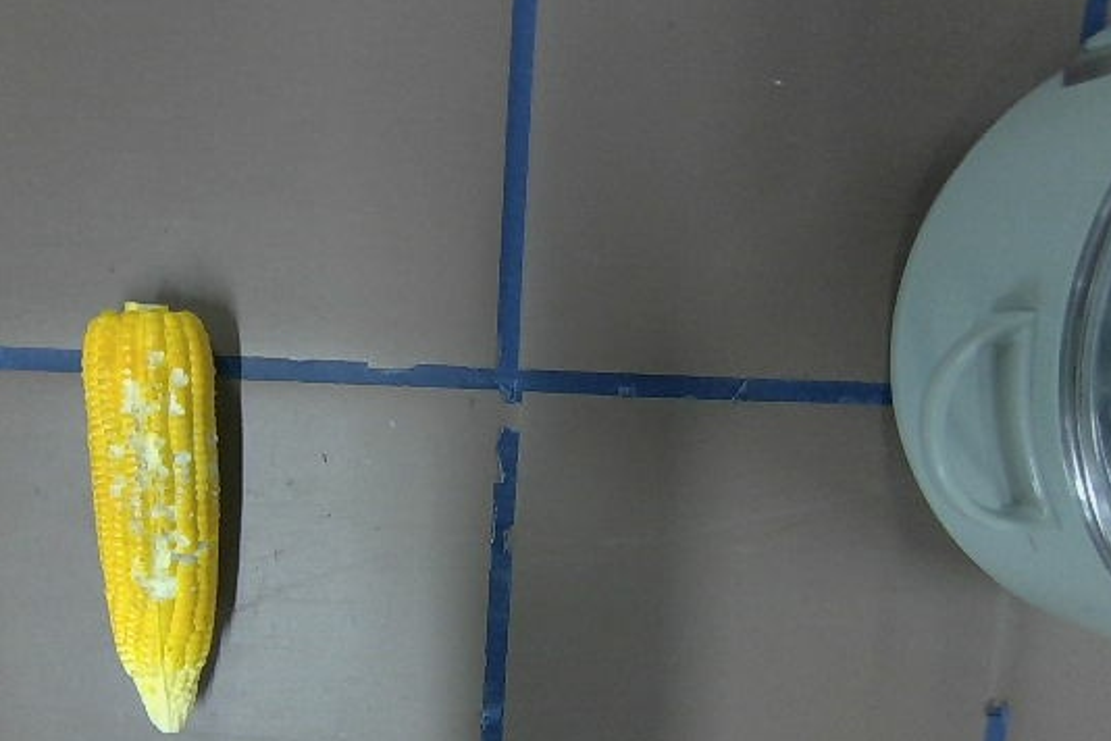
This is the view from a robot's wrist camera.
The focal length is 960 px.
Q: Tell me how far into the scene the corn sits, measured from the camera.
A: 376 mm.
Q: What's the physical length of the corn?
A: 183 mm.
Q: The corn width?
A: 47 mm.
